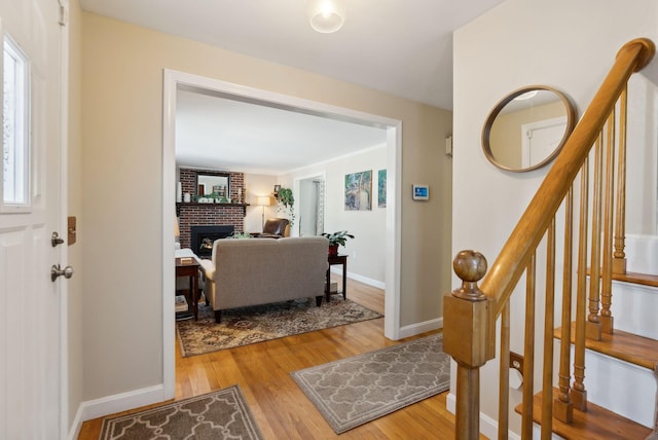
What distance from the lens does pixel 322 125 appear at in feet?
12.8

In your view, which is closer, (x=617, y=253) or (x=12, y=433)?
(x=12, y=433)

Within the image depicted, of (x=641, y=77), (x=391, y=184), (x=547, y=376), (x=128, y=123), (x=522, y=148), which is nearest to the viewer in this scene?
(x=547, y=376)

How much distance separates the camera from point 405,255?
2.86 m

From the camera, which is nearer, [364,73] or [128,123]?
[128,123]

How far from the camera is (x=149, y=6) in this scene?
5.37 feet

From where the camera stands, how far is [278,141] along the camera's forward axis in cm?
469

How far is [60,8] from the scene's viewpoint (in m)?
1.28

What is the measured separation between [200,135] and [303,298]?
2724 millimetres

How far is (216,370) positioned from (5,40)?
212 centimetres

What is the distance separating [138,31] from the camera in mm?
1798

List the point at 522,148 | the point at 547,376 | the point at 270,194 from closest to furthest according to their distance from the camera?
the point at 547,376, the point at 522,148, the point at 270,194

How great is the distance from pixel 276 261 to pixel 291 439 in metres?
1.89

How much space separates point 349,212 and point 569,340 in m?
4.87

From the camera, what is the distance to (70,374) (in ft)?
4.79

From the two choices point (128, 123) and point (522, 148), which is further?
point (128, 123)

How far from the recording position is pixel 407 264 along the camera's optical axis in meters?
2.87

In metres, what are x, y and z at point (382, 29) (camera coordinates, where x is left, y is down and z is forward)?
(-0.32, -1.12, 1.81)

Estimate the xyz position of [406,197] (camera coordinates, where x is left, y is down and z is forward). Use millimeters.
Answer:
(-719, -205, 2842)

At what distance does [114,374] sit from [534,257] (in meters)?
2.17

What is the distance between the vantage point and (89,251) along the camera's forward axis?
5.60ft

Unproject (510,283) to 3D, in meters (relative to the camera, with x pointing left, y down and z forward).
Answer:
(-0.39, 0.14, 0.66)

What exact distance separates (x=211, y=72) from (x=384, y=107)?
1.44 m
